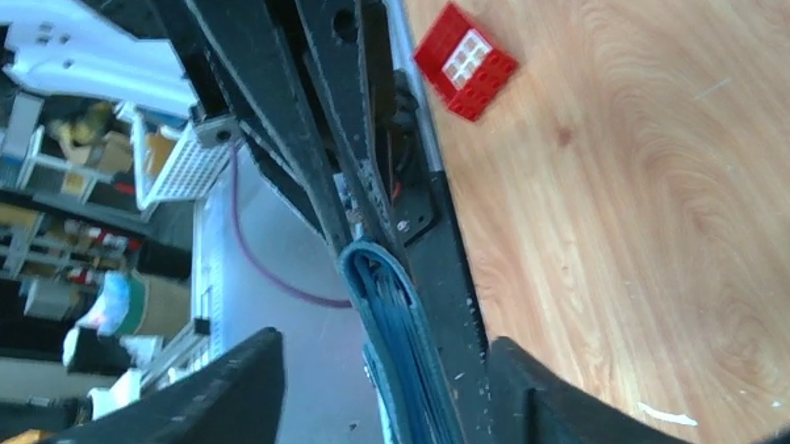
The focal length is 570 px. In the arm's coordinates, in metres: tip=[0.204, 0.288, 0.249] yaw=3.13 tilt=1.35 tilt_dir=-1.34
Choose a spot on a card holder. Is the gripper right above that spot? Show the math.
Card holder: at (401, 356)
Where the gripper would land: (384, 342)
Error right in the picture ~ 0.004 m
Error up in the picture ~ -0.005 m
Picture right, in the arm's axes = (cos(yaw), sin(yaw)) = (cos(3.13), sin(3.13)) = (-1.000, 0.012)
Picture up, in the arm's axes = (-sin(yaw), cos(yaw)) = (-0.012, -1.000)
Move = error right * picture right + error up * picture up = 0.004 * (-1.000, 0.012) + (-0.005) * (-0.012, -1.000) = (-0.004, 0.005) m
New position = tip + move = (0.204, 0.288) + (-0.004, 0.005) = (0.200, 0.293) m
Length of the move = sqrt((-0.004)**2 + 0.005**2) = 0.006 m
Lined up (within 0.02 m)? 0.006 < 0.02, so yes
